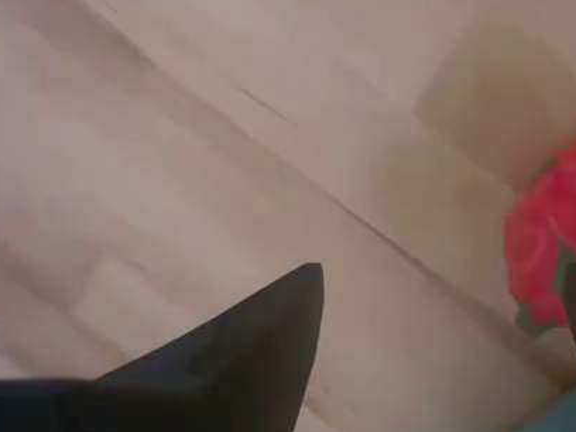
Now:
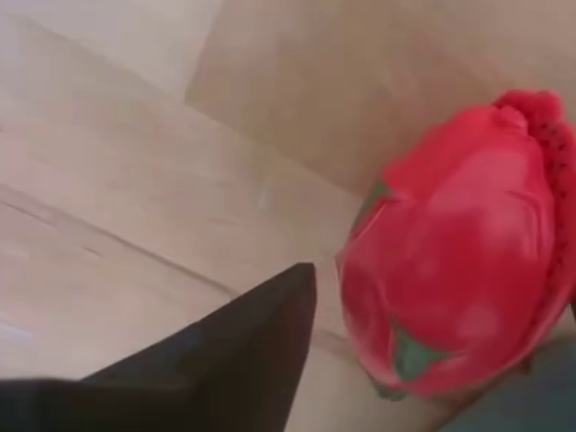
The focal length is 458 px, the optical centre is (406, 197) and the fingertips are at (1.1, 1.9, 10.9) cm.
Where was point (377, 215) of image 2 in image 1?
[549, 178]
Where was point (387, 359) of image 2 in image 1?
[548, 274]
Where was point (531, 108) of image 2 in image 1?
out of view
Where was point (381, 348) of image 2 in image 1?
[544, 266]
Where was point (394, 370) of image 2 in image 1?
[551, 287]
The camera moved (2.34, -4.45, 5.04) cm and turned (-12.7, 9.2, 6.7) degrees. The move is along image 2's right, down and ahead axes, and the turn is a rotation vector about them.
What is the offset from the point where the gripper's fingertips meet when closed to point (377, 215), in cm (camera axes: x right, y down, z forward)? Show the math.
Match in image 1: (549, 178)
Lens distortion: small
Corrected for the turn = (549, 178) rotated by (12.7, -9.2, -6.7) degrees = (466, 64)
Disparity in y = 64 - 215 = -151 px
Pixels from centre = 64 - 197 = -133 px
Depth = (focal length * move down - pixels from centre * move ahead) / disparity = (458 * (-4.45) - (-133) * 5.04) / (-151) = (-2038.1 - (-670.32)) / (-151) = -1367.78 / (-151) = 9.1 cm
Right of the camera = (x - centre x) * depth / focal length = (377 - 406) * 9.1 / 458 = -0.6 cm
Down from the camera = (y - centre y) * depth / focal length = (215 - 197) * 9.1 / 458 = 0.4 cm
From the fingertips = (right, down, depth) - fingertips = (-0.6, 0.4, 9.1) - (1.1, 1.9, 10.9) = (-1.7, -1.5, -1.8) cm
Between the fingers? no
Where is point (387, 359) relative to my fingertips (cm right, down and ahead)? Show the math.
Match in image 1: (548, 274)
Lens distortion: small
Corrected for the turn = (548, 274) rotated by (12.7, -9.2, -6.7) degrees = (471, 159)
Disparity in y = 159 - 359 = -200 px
Pixels from centre = 159 - 197 = -38 px
Depth = (focal length * move down - pixels from centre * move ahead) / disparity = (458 * (-4.45) - (-38) * 5.04) / (-200) = (-2038.1 - (-191.52)) / (-200) = -1846.58 / (-200) = 9.2 cm
Right of the camera = (x - centre x) * depth / focal length = (387 - 406) * 9.2 / 458 = -0.4 cm
Down from the camera = (y - centre y) * depth / focal length = (359 - 197) * 9.2 / 458 = 3.3 cm
From the fingertips = (right, down, depth) - fingertips = (-0.4, 3.3, 9.2) - (1.1, 1.9, 10.9) = (-1.5, 1.4, -1.7) cm
Between the fingers? yes
